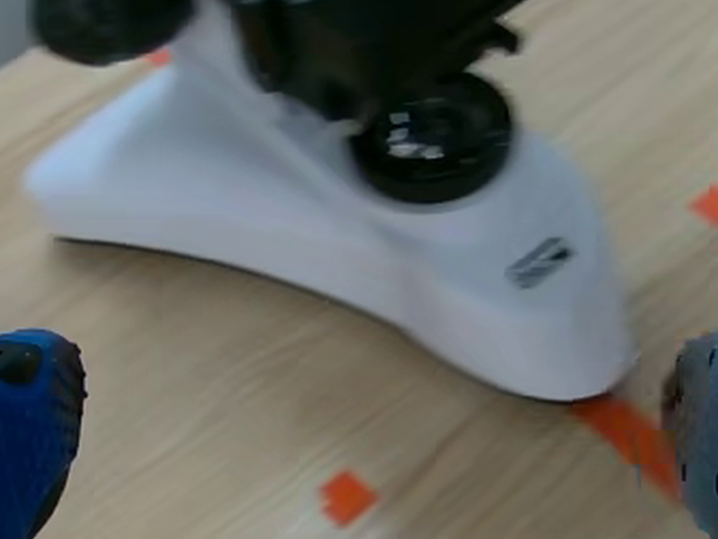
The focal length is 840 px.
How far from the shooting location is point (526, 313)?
0.308 metres

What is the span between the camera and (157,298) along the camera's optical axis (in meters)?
0.406

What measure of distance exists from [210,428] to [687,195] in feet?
0.790

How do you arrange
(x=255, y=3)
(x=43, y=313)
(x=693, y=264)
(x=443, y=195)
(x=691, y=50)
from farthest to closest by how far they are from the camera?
(x=691, y=50), (x=43, y=313), (x=693, y=264), (x=443, y=195), (x=255, y=3)

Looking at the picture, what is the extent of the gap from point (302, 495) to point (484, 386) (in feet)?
0.287

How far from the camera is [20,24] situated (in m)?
1.482

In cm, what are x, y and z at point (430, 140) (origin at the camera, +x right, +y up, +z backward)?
(2.6, 4.7, -32.0)

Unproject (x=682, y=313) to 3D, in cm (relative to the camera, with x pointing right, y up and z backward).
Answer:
(13.5, -1.9, -36.0)

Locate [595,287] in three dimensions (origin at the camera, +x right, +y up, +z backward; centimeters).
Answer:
(8.6, -0.7, -31.6)

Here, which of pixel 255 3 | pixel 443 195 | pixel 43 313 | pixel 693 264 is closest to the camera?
pixel 255 3

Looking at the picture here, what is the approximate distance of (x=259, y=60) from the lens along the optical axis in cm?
23.2

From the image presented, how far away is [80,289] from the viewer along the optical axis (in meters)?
0.416

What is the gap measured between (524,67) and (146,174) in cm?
21.7

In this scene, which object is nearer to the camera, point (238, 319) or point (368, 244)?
point (368, 244)

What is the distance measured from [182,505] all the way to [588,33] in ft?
1.102

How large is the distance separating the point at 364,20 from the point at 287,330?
200mm

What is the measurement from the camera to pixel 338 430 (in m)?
0.345

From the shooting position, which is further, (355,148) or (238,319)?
(238,319)

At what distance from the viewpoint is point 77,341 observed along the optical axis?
39.6 centimetres

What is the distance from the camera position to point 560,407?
0.338 meters

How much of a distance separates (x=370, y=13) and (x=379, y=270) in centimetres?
13.8

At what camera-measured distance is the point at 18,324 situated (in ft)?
1.340

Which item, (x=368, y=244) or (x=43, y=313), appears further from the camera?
(x=43, y=313)
